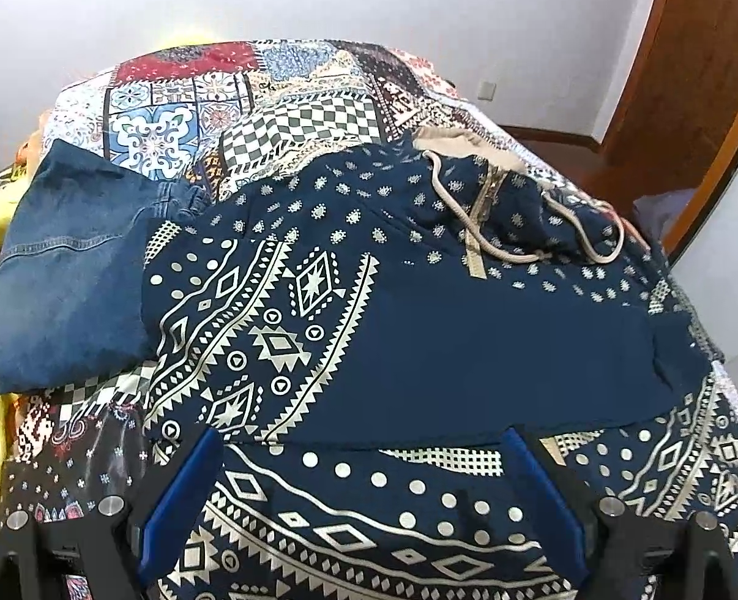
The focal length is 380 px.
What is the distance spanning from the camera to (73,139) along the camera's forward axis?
13.52 inches

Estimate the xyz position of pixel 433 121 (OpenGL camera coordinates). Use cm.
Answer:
(9.8, 27.0, -51.7)

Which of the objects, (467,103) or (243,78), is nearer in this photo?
(243,78)

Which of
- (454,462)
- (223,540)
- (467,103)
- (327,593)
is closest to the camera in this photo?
(327,593)

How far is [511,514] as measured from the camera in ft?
0.519

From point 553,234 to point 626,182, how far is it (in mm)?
1937

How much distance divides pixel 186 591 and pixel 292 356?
0.150m

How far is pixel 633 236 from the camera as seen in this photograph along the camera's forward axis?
1.067 feet

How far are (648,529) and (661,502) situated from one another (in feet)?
0.519

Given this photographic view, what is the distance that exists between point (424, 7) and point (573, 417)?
1.499 metres

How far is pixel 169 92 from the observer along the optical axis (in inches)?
16.71

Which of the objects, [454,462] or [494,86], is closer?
[454,462]

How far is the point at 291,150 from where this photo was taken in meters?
0.363

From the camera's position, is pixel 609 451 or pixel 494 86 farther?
pixel 494 86

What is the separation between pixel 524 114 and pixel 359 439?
194.6 centimetres

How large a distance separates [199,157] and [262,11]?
1002 millimetres

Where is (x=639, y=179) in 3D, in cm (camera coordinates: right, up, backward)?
(143.3, 67.0, -154.5)

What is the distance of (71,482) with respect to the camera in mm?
167

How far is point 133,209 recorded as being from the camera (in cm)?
33.5

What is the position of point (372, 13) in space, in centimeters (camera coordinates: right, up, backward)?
(1.8, 105.4, -108.4)

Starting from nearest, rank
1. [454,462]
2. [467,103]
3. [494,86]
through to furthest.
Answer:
[454,462] → [467,103] → [494,86]

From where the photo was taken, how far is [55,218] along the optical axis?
0.935ft

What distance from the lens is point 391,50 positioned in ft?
2.195
